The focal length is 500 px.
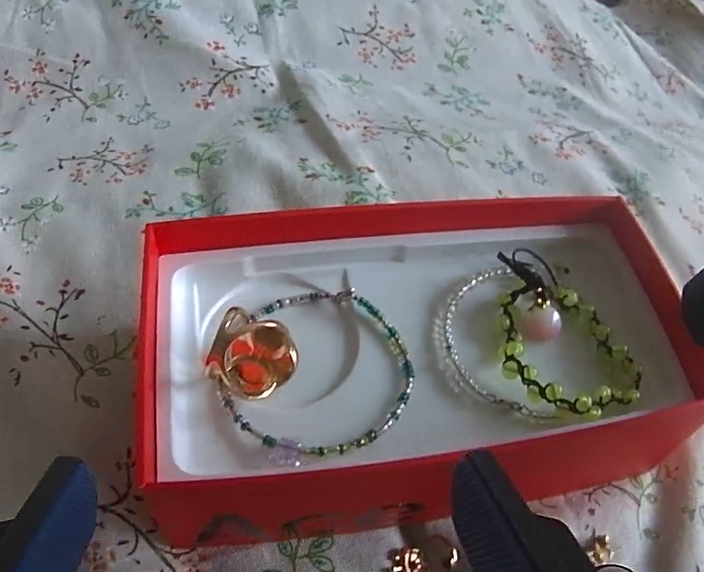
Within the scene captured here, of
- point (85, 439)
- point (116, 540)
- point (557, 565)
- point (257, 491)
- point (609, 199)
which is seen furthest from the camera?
point (609, 199)

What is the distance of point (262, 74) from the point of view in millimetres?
362

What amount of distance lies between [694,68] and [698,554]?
0.45 metres

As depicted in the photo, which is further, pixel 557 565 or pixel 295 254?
pixel 295 254

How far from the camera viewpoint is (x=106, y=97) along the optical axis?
338 mm

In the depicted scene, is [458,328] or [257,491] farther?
[458,328]

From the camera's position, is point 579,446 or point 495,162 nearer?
point 579,446

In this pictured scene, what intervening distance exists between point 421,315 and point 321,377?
41mm

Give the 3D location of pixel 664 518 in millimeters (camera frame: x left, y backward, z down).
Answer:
(-122, -193, 87)

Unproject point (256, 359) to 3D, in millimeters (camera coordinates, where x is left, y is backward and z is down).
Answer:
(29, -178, 22)

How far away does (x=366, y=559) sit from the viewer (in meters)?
0.18

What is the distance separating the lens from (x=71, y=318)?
220 mm

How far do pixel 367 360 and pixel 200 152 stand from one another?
167 millimetres

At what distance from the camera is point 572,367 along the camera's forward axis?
7.51 inches

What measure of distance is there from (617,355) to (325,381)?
0.10 metres

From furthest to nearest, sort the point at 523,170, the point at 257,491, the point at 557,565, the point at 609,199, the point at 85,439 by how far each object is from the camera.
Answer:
the point at 523,170, the point at 609,199, the point at 85,439, the point at 257,491, the point at 557,565

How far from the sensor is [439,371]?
188 millimetres

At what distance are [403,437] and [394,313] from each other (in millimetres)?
46

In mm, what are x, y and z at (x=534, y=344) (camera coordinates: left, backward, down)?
(-63, -196, 20)

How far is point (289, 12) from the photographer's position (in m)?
0.38

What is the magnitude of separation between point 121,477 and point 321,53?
309 millimetres

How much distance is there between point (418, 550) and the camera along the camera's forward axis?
184 mm

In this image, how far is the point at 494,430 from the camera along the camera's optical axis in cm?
17.5
